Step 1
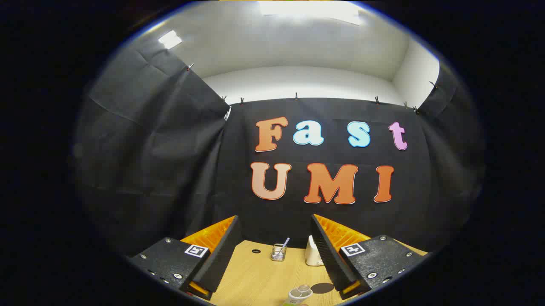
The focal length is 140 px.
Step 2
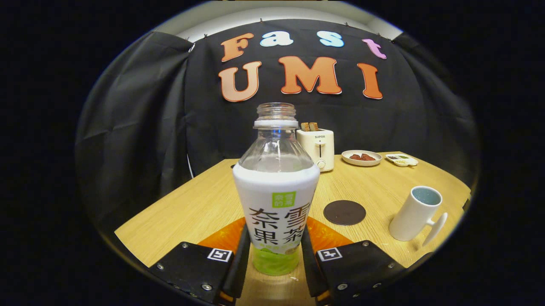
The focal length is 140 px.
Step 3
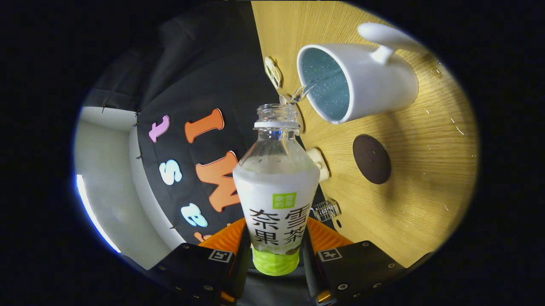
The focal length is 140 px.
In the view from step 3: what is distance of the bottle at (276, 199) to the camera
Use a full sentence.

Seen from the camera, the bottle at (276, 199) lies at a depth of 7.6 centimeters.

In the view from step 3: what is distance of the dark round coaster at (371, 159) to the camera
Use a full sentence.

Measured from the camera, the dark round coaster at (371, 159) is 17.3 centimeters away.

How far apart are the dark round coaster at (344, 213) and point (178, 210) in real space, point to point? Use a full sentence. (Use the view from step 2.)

The distance of the dark round coaster at (344, 213) from point (178, 210) is about 35.7 centimeters.

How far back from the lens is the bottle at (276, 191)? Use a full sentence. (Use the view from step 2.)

The distance from the camera to the bottle at (276, 191) is 7.4 centimeters.

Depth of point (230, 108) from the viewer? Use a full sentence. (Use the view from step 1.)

Point (230, 108) is at a depth of 130.0 centimeters.

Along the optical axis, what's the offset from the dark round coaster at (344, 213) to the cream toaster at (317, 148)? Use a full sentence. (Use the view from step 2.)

Depth-wise, the cream toaster at (317, 148) exceeds the dark round coaster at (344, 213) by 20.0 centimeters.

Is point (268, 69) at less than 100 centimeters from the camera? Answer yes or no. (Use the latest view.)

yes

